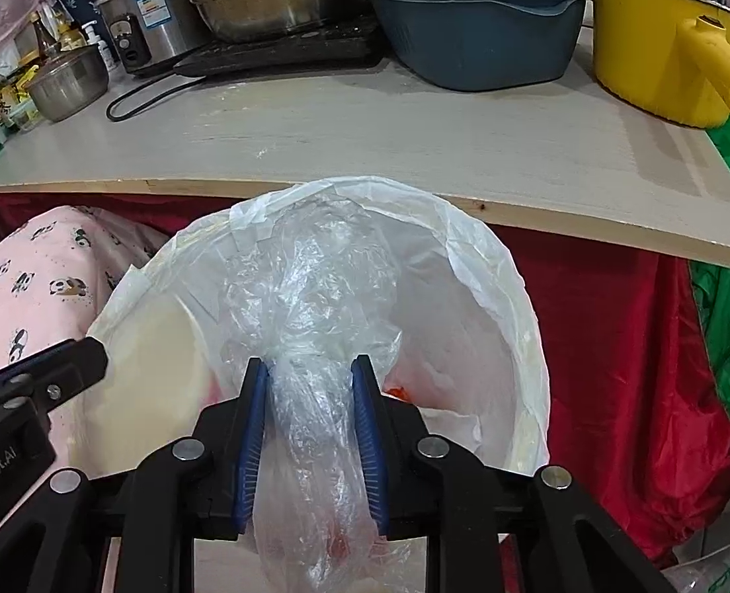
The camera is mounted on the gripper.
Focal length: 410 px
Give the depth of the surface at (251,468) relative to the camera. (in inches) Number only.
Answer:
3.2
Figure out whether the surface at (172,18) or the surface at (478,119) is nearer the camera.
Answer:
surface at (478,119)
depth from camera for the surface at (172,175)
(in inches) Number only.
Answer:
12.1
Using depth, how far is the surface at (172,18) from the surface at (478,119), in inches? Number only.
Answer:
22.6
